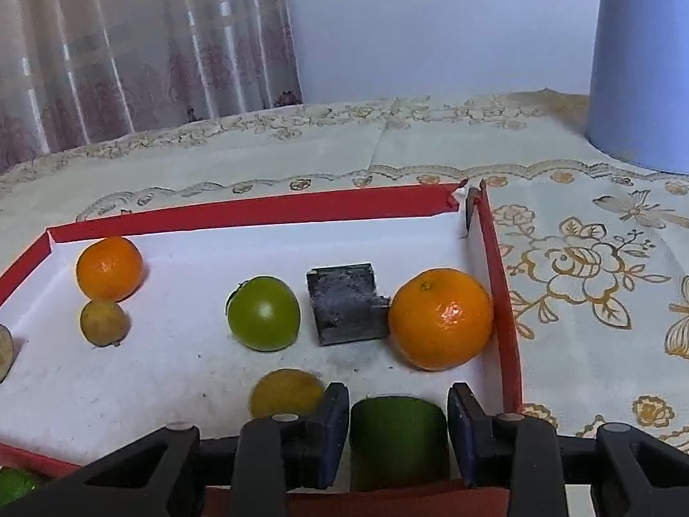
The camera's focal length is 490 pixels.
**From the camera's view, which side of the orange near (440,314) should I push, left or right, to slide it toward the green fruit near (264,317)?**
Right.

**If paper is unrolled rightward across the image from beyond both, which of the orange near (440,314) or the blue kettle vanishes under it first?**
The orange.

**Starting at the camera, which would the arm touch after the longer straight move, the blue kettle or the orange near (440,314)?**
The blue kettle.

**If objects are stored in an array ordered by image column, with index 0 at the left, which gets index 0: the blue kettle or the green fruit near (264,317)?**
The green fruit.

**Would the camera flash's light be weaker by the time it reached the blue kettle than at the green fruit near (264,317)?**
Yes.

